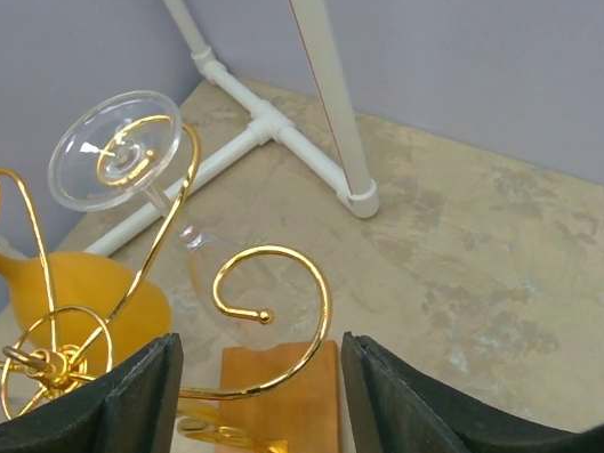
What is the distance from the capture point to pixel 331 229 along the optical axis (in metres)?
0.585

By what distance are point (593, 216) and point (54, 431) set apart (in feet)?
1.833

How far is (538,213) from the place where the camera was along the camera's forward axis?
0.533 metres

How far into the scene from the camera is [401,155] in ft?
2.020

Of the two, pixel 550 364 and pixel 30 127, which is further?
pixel 30 127

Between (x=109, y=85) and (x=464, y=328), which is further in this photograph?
(x=109, y=85)

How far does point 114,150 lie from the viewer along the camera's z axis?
231mm

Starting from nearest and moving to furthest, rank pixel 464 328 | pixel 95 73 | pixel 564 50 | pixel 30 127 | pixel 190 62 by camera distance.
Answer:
pixel 564 50, pixel 464 328, pixel 30 127, pixel 95 73, pixel 190 62

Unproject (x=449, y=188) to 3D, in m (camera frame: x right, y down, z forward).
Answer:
(0.166, -0.043, 0.575)

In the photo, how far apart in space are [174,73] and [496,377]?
0.615 meters

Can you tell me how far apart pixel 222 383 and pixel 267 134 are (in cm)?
33.0

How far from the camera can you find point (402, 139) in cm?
62.8

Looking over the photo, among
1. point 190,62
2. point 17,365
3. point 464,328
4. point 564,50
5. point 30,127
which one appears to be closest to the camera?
point 17,365

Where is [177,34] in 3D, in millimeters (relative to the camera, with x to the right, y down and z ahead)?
(-189, -289, 742)

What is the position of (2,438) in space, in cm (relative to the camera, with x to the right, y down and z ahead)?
(-4.0, 2.8, 6.2)

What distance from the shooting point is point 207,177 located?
657 millimetres

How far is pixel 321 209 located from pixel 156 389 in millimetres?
499

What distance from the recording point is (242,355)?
521 mm

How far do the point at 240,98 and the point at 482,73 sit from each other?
33.4cm

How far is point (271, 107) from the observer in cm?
67.6

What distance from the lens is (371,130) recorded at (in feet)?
2.123

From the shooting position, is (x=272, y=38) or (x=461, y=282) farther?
(x=272, y=38)

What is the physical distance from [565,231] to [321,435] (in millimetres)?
317
